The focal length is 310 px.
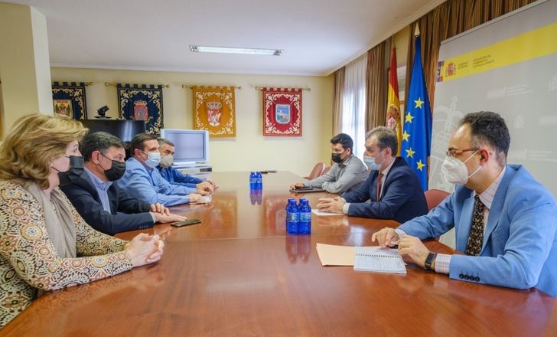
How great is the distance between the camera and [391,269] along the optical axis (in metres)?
1.11

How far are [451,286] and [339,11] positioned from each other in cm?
305

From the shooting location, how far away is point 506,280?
96 centimetres

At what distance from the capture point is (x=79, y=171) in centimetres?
144

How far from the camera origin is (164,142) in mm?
3145

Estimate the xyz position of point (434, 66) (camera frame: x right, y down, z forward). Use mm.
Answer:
(1660, -1084, 3307)

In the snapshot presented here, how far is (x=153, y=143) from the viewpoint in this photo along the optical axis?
254cm

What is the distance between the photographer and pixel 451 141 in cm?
137

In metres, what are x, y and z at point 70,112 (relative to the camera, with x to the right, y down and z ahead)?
(-3.77, -1.01, 5.66)

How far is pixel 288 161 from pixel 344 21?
347cm

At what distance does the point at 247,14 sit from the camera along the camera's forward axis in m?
3.31

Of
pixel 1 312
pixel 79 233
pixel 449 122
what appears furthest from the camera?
pixel 449 122

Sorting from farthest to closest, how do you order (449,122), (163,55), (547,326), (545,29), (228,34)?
1. (163,55)
2. (228,34)
3. (449,122)
4. (545,29)
5. (547,326)

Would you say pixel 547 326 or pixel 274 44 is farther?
pixel 274 44

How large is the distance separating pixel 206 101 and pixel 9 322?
18.4 feet

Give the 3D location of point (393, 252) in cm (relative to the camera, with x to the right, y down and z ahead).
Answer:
(47, 34, 128)

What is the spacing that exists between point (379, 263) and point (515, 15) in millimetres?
2268

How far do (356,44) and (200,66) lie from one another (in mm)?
2890

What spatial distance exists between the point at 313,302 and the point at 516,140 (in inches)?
86.0

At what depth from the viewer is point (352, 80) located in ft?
17.9

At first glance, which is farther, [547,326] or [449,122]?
[449,122]

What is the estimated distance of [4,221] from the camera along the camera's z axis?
0.95m

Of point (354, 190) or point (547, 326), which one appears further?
point (354, 190)
